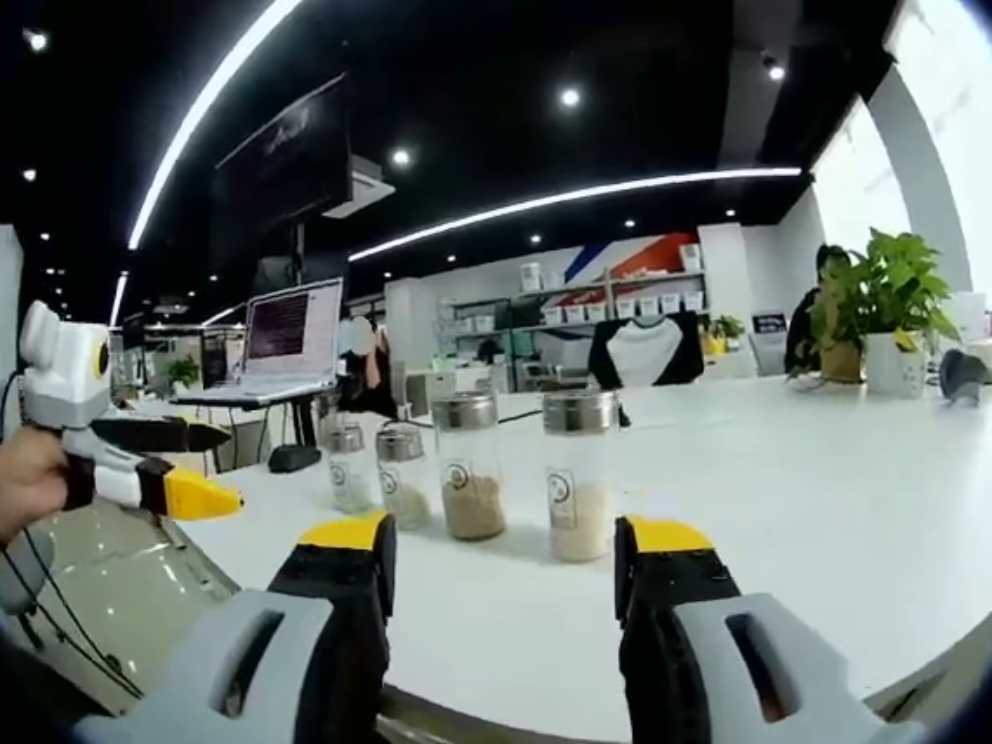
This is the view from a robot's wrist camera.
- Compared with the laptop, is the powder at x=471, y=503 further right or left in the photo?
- Right
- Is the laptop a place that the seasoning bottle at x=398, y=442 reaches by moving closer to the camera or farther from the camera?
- Farther
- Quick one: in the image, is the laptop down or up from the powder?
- Up
